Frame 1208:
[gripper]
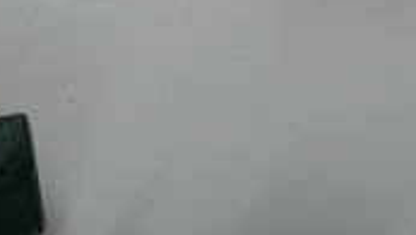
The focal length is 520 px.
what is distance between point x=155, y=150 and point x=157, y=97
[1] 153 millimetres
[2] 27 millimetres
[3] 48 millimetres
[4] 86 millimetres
[2] 27 millimetres
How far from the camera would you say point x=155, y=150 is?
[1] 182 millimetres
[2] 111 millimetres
[1] 182 millimetres
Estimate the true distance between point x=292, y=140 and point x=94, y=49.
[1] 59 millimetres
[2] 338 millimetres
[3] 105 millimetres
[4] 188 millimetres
[3] 105 millimetres
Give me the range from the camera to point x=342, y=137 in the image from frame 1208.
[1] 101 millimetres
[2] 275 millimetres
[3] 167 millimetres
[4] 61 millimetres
[3] 167 millimetres
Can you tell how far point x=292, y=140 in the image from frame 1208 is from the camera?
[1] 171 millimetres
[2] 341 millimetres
[1] 171 millimetres
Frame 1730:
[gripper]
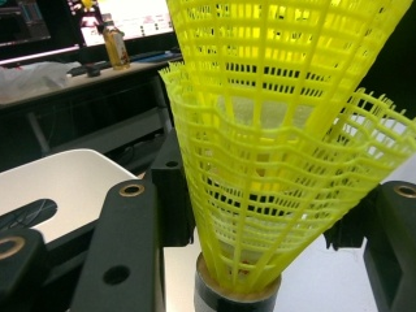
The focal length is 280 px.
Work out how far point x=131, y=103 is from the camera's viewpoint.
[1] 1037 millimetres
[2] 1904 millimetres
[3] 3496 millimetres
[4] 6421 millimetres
[2] 1904 millimetres
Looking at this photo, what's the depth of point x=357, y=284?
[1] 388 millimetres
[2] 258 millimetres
[2] 258 millimetres
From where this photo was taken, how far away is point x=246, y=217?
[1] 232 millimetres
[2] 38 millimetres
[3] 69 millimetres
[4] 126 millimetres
[3] 69 millimetres
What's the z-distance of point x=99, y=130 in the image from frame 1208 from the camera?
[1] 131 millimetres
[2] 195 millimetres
[2] 195 millimetres
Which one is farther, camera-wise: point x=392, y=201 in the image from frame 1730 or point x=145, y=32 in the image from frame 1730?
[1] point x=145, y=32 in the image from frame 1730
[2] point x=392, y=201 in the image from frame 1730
[1] point x=145, y=32 in the image from frame 1730
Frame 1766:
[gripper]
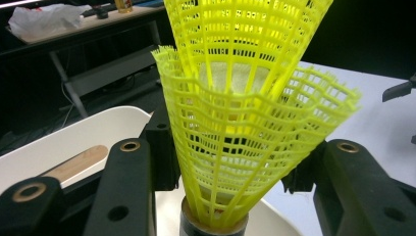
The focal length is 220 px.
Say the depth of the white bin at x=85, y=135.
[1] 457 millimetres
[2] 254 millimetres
[2] 254 millimetres
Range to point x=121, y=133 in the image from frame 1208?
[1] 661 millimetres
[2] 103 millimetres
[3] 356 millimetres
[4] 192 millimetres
[4] 192 millimetres
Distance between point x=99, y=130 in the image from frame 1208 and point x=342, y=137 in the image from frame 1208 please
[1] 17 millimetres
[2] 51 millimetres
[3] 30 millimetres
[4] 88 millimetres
[4] 88 millimetres
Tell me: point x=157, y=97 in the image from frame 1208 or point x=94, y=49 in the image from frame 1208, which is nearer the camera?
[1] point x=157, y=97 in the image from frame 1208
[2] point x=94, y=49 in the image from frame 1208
[1] point x=157, y=97 in the image from frame 1208
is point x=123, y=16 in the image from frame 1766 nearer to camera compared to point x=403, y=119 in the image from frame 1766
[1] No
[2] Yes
[1] No
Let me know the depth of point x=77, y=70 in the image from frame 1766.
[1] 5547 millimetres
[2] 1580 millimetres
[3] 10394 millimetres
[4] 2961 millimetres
[2] 1580 millimetres
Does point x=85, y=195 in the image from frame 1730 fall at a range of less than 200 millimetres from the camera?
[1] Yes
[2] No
[2] No
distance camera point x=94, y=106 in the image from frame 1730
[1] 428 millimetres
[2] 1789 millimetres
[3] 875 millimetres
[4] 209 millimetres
[2] 1789 millimetres
